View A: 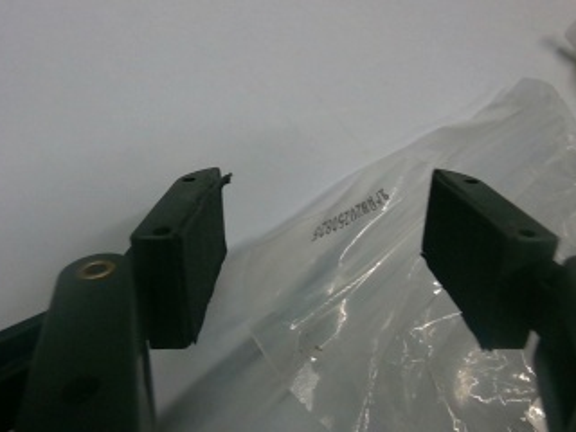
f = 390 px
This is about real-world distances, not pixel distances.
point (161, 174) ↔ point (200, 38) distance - 7.1 centimetres
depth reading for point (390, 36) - 20.2 centimetres
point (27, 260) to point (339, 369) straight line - 8.5 centimetres
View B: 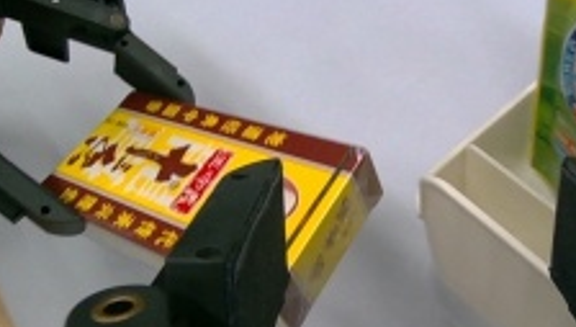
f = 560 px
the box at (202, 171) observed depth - 20.3 centimetres
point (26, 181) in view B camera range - 20.9 centimetres
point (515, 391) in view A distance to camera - 11.5 centimetres
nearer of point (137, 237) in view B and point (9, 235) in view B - point (137, 237) in view B
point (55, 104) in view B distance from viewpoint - 39.1 centimetres
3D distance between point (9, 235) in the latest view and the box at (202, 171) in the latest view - 17.8 centimetres
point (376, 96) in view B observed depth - 33.1 centimetres
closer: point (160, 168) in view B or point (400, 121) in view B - point (160, 168) in view B
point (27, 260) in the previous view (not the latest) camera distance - 9.9 centimetres
